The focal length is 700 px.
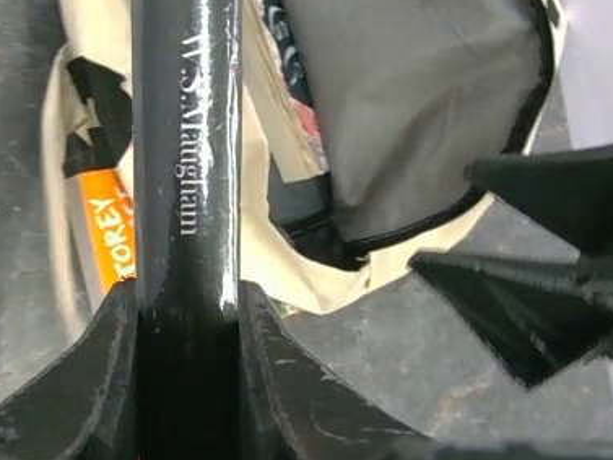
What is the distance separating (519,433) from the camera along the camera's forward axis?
0.74 m

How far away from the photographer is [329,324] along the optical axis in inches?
23.03

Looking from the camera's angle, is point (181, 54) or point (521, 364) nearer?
point (181, 54)

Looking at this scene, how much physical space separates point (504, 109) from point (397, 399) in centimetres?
27.2

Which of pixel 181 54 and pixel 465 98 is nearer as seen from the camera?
pixel 181 54

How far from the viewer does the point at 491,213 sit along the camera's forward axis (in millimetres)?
763

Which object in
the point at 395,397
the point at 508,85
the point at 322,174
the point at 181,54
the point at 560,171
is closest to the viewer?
the point at 181,54

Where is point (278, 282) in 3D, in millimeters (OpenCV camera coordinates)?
(-21, 35, 485)

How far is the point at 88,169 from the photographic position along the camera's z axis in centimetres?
43.5

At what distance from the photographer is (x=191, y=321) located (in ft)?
0.36

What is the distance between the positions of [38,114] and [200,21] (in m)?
0.37

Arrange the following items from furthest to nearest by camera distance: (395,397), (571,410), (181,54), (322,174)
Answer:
(571,410)
(395,397)
(322,174)
(181,54)

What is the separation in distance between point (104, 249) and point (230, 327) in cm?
33.9

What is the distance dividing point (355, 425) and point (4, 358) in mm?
378

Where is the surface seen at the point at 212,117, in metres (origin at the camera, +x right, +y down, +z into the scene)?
(-0.015, -0.017, 0.107)

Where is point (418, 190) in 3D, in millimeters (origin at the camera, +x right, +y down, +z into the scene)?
(74, -27, 496)

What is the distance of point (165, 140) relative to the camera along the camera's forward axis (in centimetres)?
10.6

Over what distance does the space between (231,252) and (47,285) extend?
0.35 metres

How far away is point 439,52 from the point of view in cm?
49.4

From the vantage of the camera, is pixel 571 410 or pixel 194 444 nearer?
pixel 194 444

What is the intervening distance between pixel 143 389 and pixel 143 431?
1.5 cm

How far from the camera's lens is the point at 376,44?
0.50 m

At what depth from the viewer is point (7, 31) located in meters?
0.43
